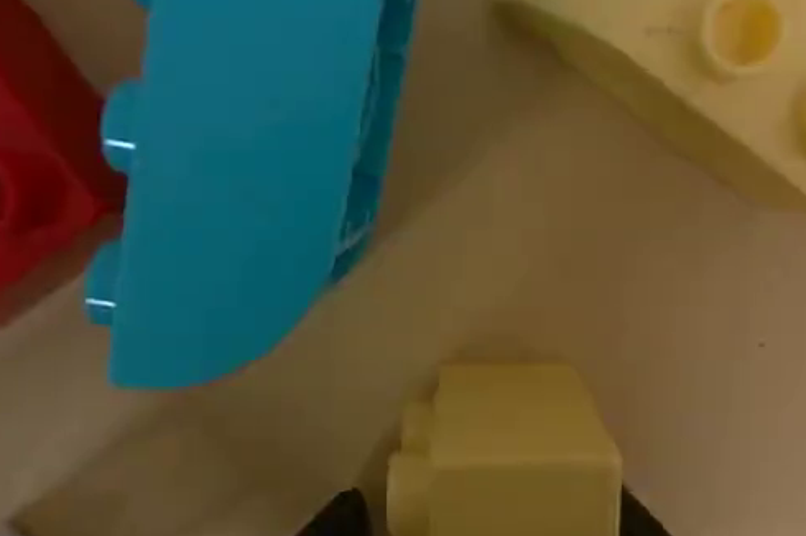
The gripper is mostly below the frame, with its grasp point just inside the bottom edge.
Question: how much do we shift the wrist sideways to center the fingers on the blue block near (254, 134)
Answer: 2 cm left

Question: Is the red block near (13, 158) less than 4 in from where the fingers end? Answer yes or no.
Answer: Yes

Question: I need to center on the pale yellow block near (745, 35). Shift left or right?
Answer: Right

